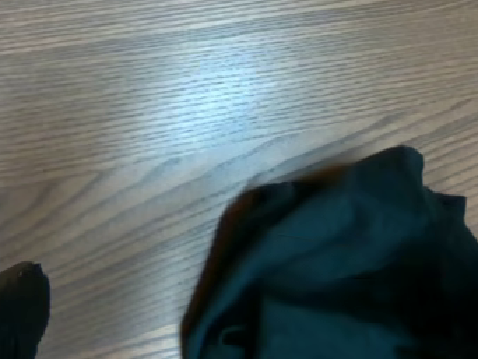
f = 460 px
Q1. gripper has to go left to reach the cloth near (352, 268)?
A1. no

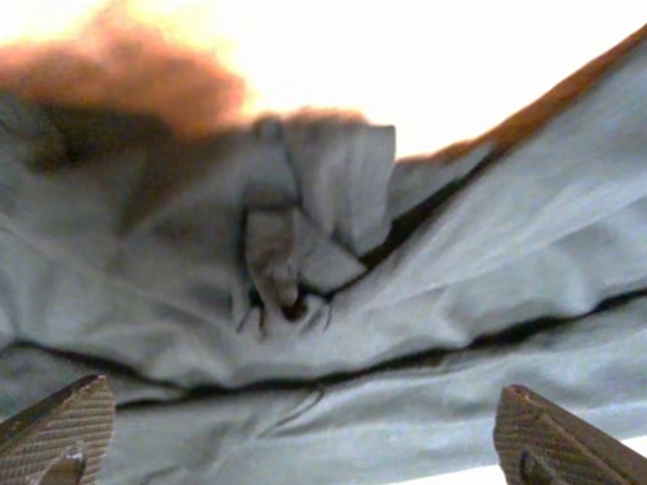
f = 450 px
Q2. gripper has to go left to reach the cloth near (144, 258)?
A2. yes

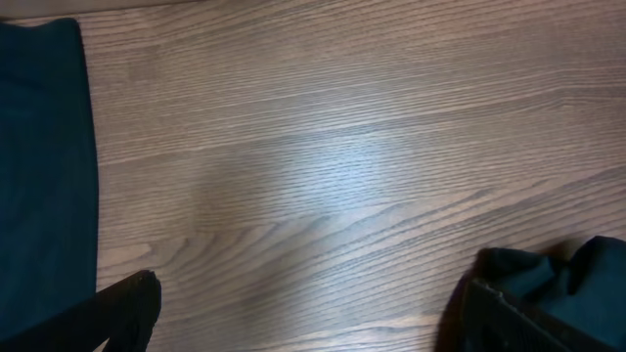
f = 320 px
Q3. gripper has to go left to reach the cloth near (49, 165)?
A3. yes

